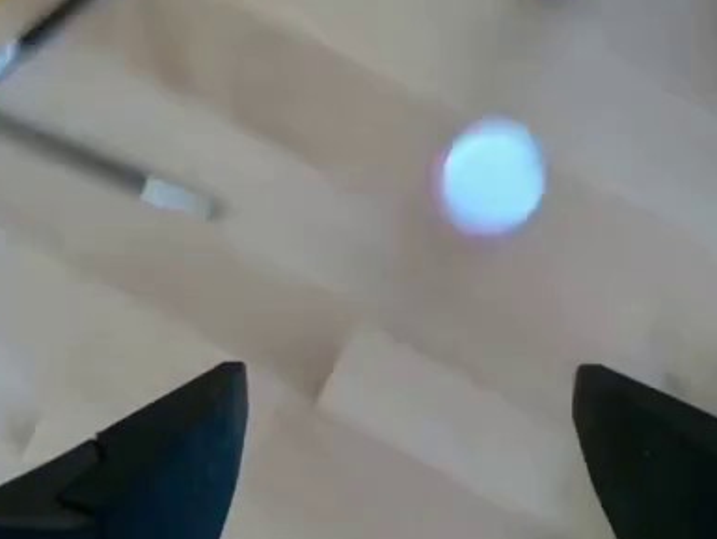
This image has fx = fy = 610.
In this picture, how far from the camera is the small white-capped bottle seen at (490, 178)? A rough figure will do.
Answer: About 16 centimetres.
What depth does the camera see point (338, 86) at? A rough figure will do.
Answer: The camera is 26 centimetres from point (338, 86).
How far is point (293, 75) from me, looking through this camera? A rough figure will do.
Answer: Estimated at 26 centimetres.
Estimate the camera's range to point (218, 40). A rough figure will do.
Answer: Looks like 26 centimetres.
